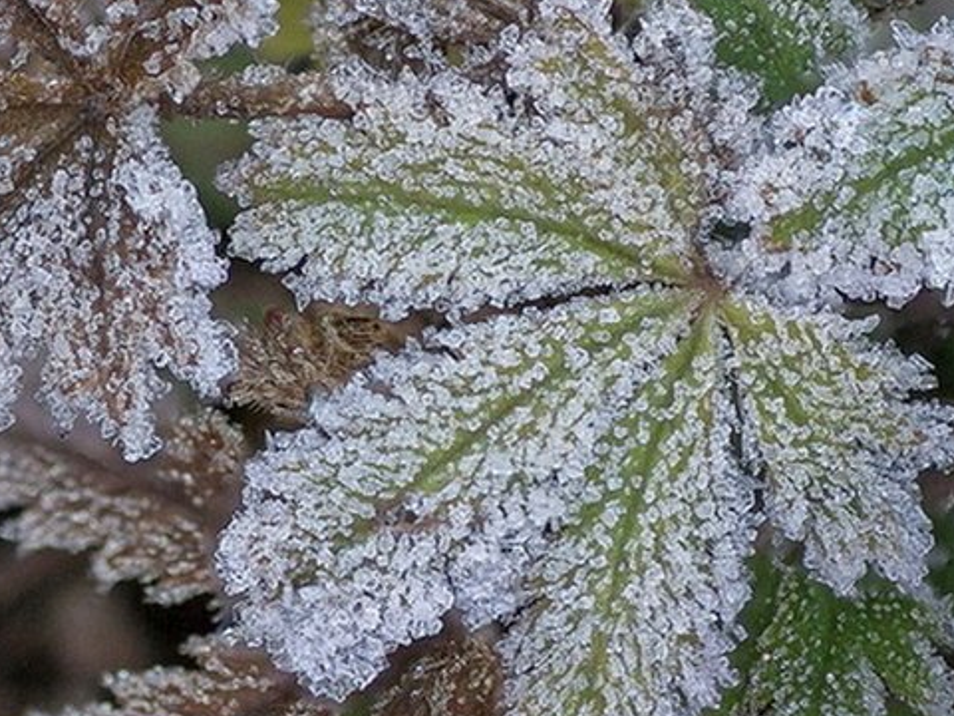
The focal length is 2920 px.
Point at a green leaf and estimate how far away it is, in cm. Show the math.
Pixel: (481, 179)
Edge pixels: (237, 219), (706, 150)
Size in pixels = sqrt((706 - 237)**2 + (219 - 150)**2) = 474 px
Actual size ~ 2.3 cm
Depth = focal length * actual size / size in pixels = 2920 * 2.3 / 474 = 14.2 cm
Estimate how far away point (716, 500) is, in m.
0.139
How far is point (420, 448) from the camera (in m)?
0.139
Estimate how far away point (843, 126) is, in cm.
13.7
